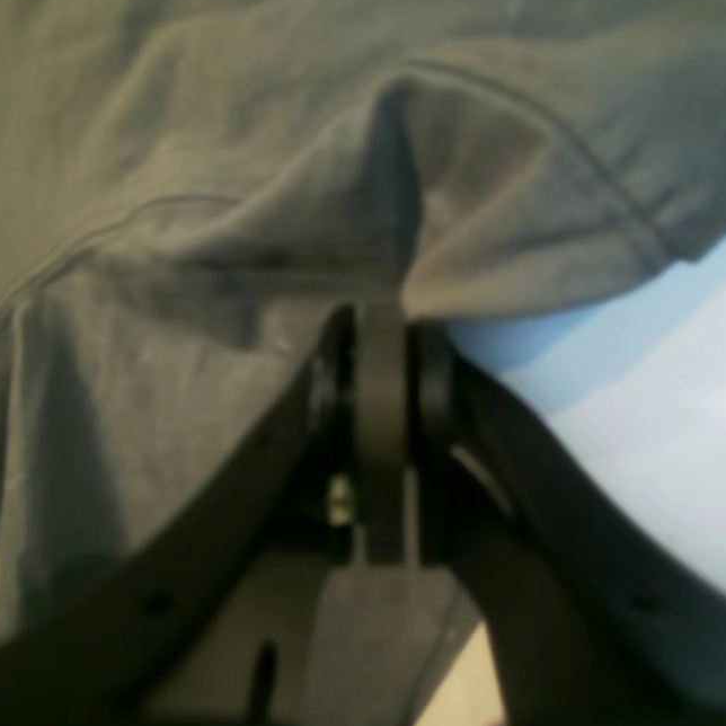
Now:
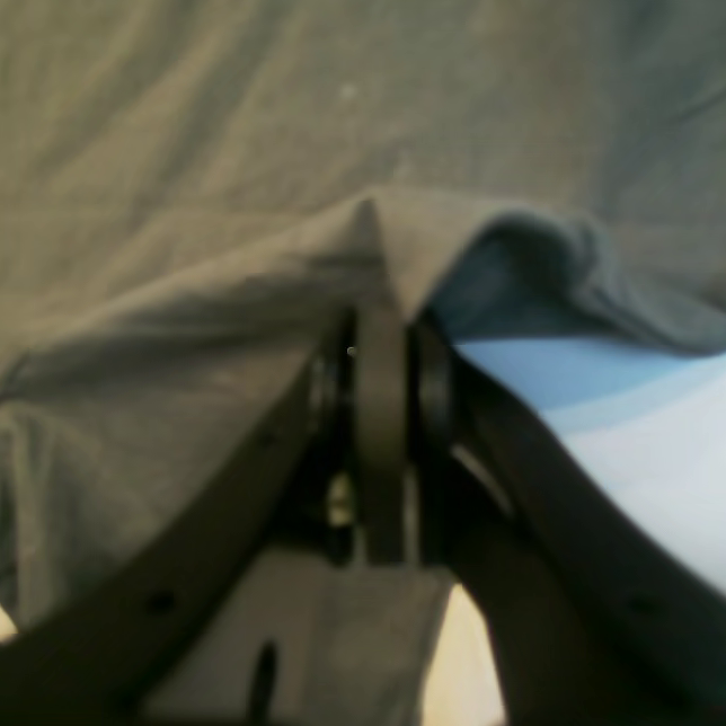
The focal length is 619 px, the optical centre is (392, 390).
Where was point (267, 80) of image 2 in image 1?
out of view
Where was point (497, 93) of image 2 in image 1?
out of view
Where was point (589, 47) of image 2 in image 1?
out of view
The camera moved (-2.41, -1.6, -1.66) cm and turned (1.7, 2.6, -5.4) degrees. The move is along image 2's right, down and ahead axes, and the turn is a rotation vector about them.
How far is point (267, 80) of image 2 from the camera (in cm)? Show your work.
Same point in image 1: out of view, so can't triangulate
Depth by eye ≈ 16.2 cm
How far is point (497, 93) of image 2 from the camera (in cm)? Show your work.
Same point in image 1: out of view, so can't triangulate
Depth by eye ≈ 14.3 cm
